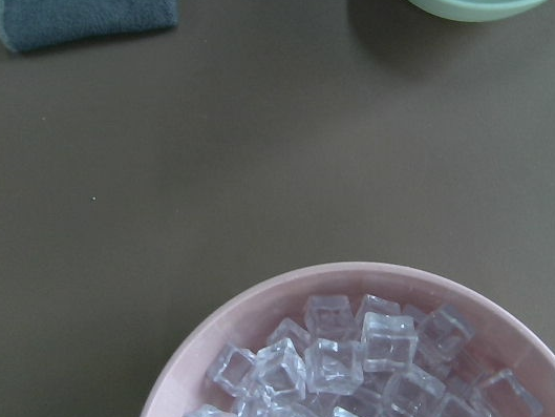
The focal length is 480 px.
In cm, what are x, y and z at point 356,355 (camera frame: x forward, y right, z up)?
(23.1, 3.7, -7.0)

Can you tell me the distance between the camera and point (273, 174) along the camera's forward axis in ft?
0.965

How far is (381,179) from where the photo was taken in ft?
0.939

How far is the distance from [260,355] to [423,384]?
0.260 feet

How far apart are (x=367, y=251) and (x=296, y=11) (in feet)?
0.506

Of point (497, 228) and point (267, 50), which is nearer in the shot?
point (497, 228)

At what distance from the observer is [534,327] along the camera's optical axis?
10.68 inches

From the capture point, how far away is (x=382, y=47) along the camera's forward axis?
290mm

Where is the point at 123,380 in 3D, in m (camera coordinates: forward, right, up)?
(0.298, -0.093, -0.104)

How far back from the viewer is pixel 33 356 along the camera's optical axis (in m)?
0.306

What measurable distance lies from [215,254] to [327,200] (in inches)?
2.97

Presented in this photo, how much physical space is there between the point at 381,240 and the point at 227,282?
9.5 centimetres

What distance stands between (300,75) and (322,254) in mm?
110

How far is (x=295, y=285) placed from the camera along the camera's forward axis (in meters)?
0.238

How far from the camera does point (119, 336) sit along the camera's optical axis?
30.0 centimetres

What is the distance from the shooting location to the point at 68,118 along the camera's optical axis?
0.312 m

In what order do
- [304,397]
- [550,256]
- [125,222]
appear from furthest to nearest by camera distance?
1. [125,222]
2. [550,256]
3. [304,397]

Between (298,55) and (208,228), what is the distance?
12.0cm

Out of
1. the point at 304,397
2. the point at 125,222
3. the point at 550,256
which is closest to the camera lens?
the point at 304,397

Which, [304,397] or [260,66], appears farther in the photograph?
[260,66]

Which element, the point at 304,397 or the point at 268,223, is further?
the point at 268,223

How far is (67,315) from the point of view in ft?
1.001

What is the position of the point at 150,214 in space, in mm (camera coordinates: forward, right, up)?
(302, -78, -4)
